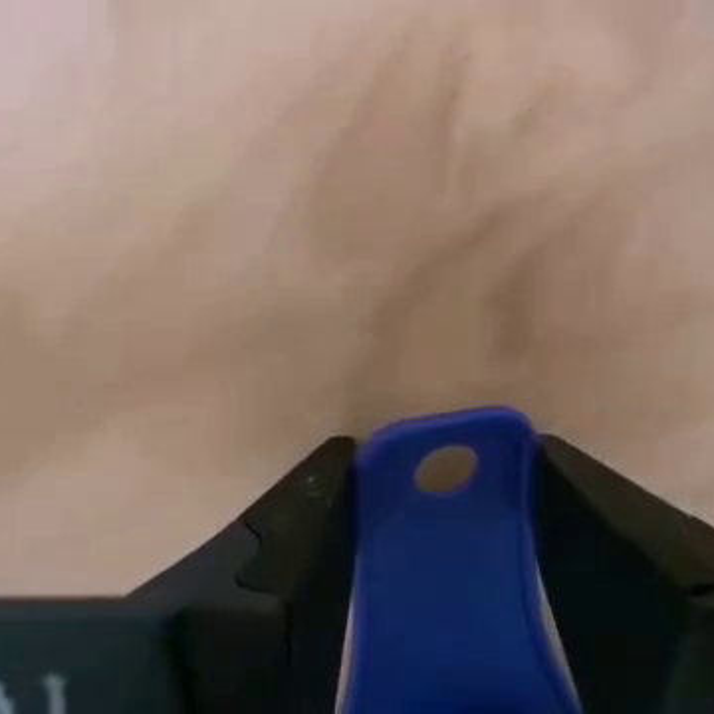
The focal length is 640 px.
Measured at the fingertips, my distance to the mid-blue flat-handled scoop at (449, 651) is 3cm.
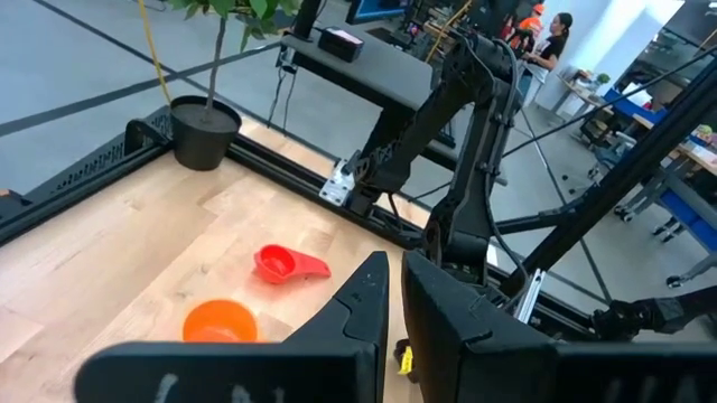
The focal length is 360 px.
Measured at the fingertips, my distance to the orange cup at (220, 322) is 39cm.
